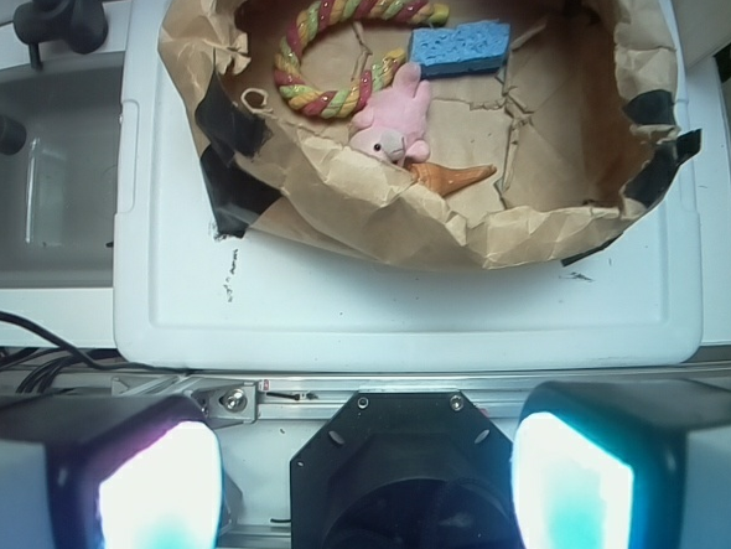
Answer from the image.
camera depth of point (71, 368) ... 0.272 m
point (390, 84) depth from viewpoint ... 0.261 m
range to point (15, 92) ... 0.288 m
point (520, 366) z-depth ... 0.264 m
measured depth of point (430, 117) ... 0.267 m
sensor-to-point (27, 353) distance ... 0.274 m
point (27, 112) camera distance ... 0.291 m
